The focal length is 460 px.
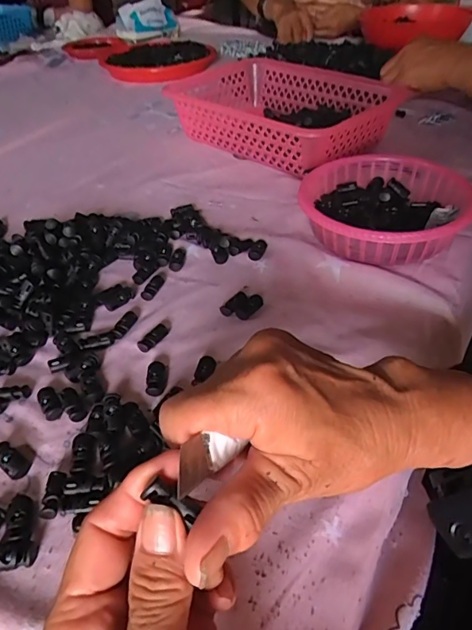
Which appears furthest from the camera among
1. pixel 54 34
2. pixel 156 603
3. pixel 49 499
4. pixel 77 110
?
pixel 54 34

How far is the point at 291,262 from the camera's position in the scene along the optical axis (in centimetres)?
46.1

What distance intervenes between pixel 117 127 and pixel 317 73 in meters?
0.322

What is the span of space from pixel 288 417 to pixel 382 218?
34.7 cm

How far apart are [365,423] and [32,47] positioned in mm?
1289

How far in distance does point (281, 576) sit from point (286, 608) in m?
0.015

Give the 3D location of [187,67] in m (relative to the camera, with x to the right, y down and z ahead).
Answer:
(-0.093, -0.473, 0.888)

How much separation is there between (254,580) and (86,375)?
19.1cm

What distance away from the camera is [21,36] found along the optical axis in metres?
1.150

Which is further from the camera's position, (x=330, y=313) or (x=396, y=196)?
(x=396, y=196)

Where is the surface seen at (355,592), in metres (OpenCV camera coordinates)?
(0.064, 0.148, 0.248)

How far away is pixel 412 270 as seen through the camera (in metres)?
0.445

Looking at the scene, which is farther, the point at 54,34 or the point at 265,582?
the point at 54,34

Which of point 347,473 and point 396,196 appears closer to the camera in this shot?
point 347,473

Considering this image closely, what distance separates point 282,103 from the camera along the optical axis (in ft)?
2.432

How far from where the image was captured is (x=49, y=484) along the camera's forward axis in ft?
0.961

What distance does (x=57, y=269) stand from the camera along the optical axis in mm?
443

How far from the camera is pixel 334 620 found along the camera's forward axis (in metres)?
0.240

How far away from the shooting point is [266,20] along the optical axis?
1078 mm

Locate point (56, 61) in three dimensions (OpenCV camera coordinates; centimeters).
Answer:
(-40.3, -56.9, 104.6)

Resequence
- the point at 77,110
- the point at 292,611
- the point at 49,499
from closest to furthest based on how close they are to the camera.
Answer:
the point at 292,611
the point at 49,499
the point at 77,110

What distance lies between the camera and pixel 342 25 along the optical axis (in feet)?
3.306

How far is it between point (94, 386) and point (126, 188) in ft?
1.102
